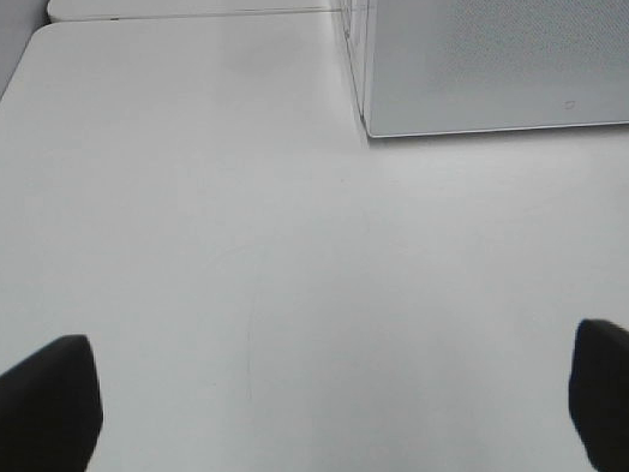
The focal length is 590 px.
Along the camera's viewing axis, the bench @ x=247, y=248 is 0.451 m out.
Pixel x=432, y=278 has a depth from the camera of 0.427 m.
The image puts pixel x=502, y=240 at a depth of 0.447 m.
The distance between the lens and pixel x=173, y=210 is 0.479 m.
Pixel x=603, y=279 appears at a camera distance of 0.421 m.
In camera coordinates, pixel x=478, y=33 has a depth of 0.439 m.
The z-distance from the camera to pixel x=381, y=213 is 0.470 m.
